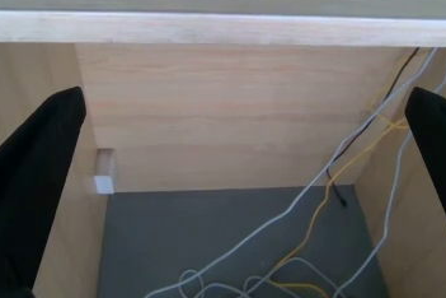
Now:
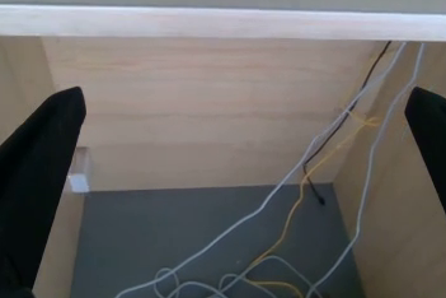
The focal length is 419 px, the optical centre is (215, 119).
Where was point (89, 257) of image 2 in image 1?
[115, 259]
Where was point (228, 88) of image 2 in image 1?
[256, 90]
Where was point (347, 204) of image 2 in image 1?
[371, 206]
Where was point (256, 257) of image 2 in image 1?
[280, 259]
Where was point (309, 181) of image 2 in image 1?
[333, 183]
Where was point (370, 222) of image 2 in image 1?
[396, 224]
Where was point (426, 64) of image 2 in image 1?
out of view
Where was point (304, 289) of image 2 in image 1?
[329, 292]
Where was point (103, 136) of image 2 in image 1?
[129, 138]
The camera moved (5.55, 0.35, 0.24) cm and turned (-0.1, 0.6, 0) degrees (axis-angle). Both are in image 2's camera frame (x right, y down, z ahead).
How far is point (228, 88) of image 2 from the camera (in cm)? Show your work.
Match in image 1: (256, 90)
Lens distortion: small
Without the rotation = (256, 90) rotated by (0.1, -0.6, 0) degrees = (252, 89)
Shift in x = 252 - 228 = 24 px
Pixels from centre = 252 - 215 = 37 px
Depth = (focal length × move right - pixels from centre × move ahead) / shift = (419 × 5.55 - 37 × 0.24) / 24 = (2325.45 - 8.88) / 24 = 2316.57 / 24 = 96.5 cm
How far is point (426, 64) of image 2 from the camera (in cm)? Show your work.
Match in image 1: out of view, so can't triangulate
Depth ≈ 82.7 cm
